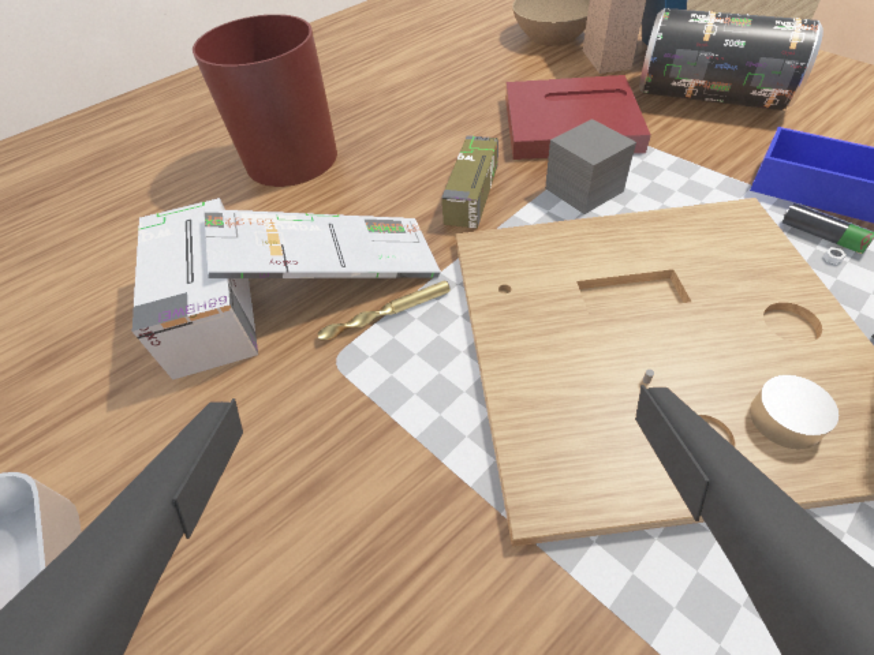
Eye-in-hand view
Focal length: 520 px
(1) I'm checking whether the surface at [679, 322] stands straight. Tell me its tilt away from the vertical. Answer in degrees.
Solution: About 90 degrees.
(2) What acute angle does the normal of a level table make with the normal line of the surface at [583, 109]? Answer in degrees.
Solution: About 0 degrees.
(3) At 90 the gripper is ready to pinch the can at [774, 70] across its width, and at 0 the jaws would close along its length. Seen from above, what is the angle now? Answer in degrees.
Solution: About 24 degrees.
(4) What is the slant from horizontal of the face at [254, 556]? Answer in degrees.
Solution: About 0 degrees.
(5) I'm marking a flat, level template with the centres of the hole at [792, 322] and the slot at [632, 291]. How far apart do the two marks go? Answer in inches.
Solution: About 3.4 inches.
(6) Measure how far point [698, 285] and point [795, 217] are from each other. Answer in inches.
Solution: About 3.8 inches.
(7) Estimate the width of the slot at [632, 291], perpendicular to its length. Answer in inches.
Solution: About 1.1 inches.
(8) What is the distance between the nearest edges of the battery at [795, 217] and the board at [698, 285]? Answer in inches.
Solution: About 0.3 inches.
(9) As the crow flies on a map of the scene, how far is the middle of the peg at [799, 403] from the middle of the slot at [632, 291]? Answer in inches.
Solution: About 4.1 inches.
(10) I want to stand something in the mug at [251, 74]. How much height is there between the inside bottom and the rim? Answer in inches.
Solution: About 3.8 inches.
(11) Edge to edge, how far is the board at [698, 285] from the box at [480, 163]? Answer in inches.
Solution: About 0.5 inches.
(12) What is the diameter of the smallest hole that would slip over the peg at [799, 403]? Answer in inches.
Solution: About 1.3 inches.
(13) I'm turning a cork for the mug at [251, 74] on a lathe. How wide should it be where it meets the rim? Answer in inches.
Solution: About 3.2 inches.
